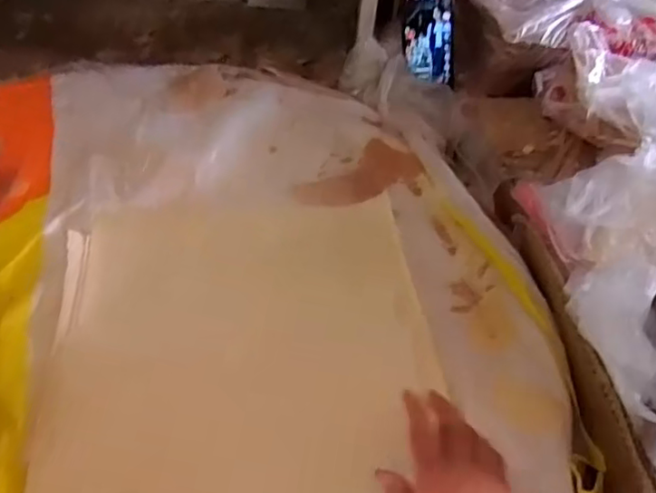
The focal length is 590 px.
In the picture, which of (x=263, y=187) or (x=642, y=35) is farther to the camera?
(x=642, y=35)

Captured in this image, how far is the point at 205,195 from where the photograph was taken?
701 mm

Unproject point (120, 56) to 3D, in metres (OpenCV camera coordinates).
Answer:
(-0.352, -0.322, 1.012)

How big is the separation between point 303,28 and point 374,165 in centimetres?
46.1

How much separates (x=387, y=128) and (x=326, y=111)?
0.091 m

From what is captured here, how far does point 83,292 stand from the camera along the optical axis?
57.5 centimetres

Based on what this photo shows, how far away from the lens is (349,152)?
0.804 meters

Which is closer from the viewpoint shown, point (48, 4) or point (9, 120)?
point (9, 120)

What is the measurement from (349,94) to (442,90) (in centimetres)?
13.9

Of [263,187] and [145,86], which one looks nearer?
[263,187]

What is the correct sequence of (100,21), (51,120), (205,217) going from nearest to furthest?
(205,217) < (51,120) < (100,21)

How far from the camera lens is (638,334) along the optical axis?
470mm

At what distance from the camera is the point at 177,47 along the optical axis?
41.11 inches

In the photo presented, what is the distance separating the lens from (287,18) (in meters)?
1.141

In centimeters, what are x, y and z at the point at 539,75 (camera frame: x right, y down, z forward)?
(29.9, -24.1, 82.7)

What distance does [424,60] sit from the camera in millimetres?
881

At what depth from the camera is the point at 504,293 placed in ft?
2.098

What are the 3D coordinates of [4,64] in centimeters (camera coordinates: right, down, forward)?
(-51.0, -28.7, 94.7)

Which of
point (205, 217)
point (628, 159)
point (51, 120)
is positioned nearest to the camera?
point (628, 159)

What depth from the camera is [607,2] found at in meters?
0.885

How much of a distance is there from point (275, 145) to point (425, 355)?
0.373 metres

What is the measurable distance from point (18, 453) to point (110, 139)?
39.9 centimetres

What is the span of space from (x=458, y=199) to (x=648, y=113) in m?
0.238
